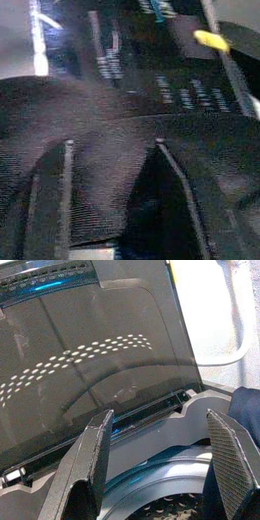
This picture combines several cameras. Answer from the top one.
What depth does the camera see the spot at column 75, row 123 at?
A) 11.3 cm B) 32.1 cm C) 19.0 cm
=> A) 11.3 cm
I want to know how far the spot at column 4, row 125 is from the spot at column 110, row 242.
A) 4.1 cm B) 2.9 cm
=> A) 4.1 cm
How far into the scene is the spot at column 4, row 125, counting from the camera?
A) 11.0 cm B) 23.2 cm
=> A) 11.0 cm
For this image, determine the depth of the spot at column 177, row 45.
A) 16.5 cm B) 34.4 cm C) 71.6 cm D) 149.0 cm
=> A) 16.5 cm
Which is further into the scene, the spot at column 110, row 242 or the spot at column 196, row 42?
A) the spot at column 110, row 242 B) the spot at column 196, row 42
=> B) the spot at column 196, row 42
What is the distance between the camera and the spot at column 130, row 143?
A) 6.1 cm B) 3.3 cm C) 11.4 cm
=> C) 11.4 cm
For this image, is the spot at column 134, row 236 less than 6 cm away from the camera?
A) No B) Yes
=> A) No
